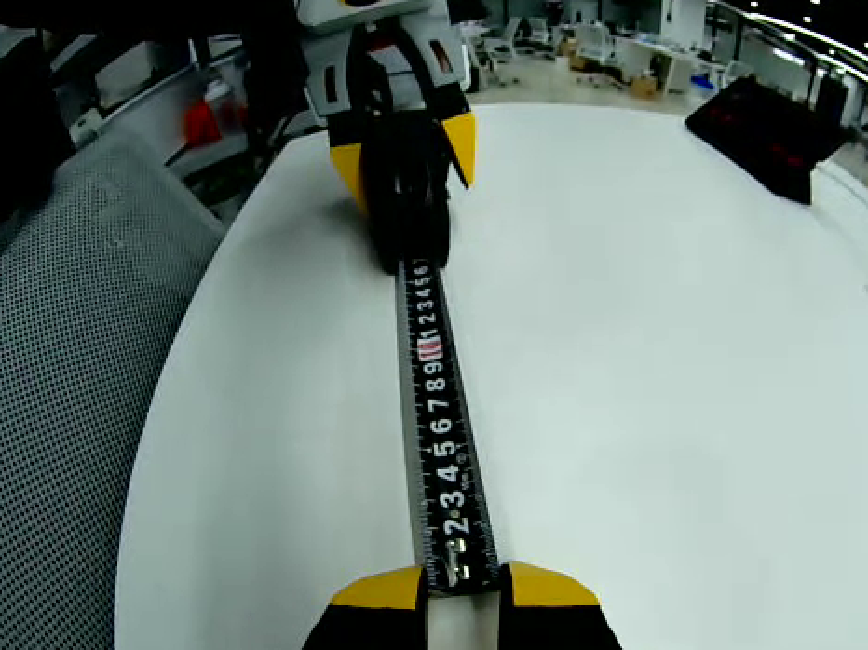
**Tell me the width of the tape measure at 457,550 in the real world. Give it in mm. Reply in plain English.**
Side to side, the width of the tape measure at 457,550 is about 25 mm.

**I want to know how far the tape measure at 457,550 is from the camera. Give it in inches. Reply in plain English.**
Measured from the camera, the tape measure at 457,550 is 4.7 in away.

